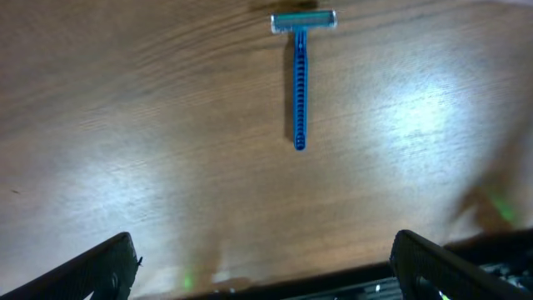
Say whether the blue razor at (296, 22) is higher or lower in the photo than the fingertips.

higher

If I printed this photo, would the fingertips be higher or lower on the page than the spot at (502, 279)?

higher

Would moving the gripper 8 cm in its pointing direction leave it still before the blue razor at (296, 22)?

yes

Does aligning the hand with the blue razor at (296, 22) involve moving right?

yes

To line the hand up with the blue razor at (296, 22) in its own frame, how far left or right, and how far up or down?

right 2.0 cm and up 7.0 cm

